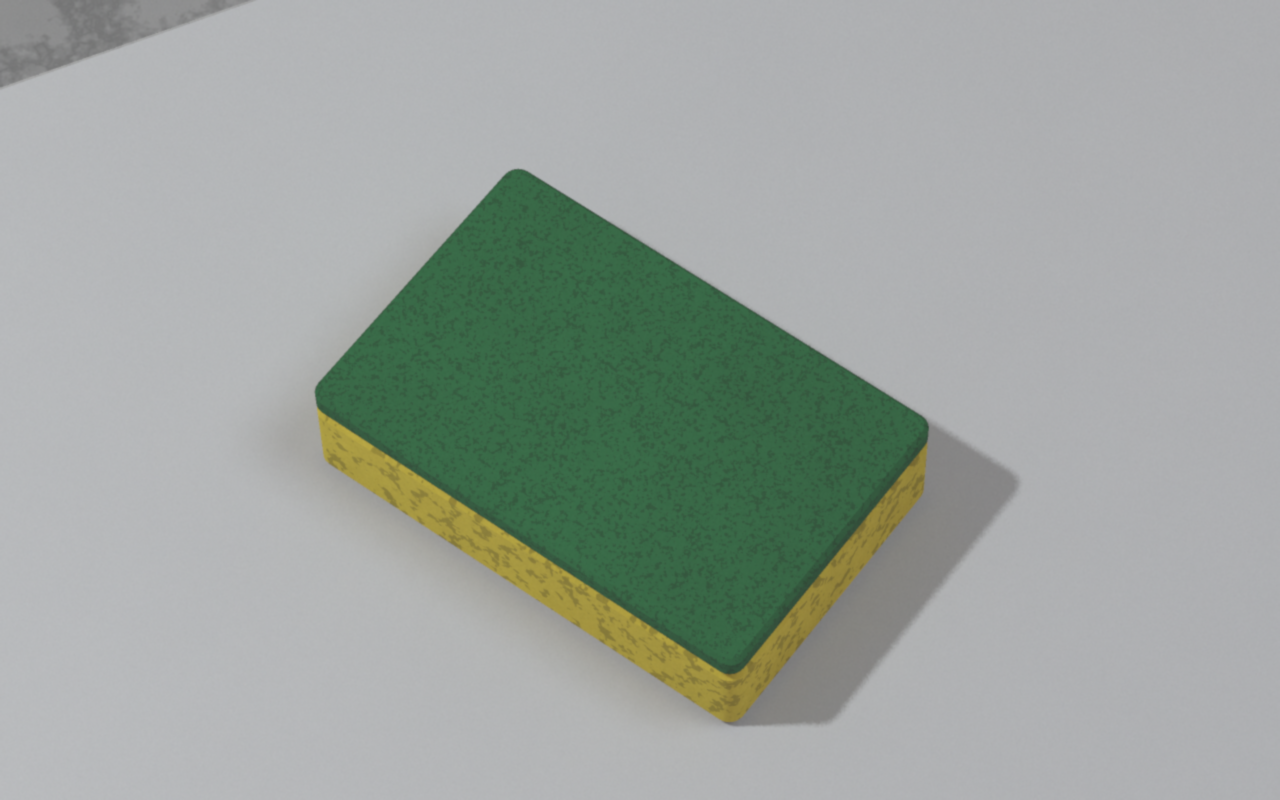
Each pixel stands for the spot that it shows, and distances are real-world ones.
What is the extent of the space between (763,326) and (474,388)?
63 mm

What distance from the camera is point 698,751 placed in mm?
986

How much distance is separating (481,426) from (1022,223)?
0.139 meters

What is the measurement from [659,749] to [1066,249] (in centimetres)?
15.2

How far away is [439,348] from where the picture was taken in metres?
1.002

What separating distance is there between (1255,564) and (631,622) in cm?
13.6

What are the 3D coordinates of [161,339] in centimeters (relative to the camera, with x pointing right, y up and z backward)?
(-10.5, 1.3, -103.8)

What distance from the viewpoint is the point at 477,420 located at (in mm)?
993

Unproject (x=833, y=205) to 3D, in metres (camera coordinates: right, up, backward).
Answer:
(0.043, 0.043, -1.054)

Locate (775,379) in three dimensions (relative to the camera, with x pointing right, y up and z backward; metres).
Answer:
(0.029, 0.004, -0.998)

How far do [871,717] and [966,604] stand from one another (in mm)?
34

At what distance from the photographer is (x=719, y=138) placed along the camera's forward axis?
1.063 metres

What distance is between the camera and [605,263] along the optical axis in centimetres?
101.3

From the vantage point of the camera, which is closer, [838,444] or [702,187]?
[838,444]

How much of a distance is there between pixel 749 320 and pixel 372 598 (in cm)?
10.0

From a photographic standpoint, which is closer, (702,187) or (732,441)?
(732,441)

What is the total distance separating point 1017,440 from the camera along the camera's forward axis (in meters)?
1.023

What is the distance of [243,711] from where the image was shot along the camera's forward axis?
0.992 m

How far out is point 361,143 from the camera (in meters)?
1.064

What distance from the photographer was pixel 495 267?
1013mm
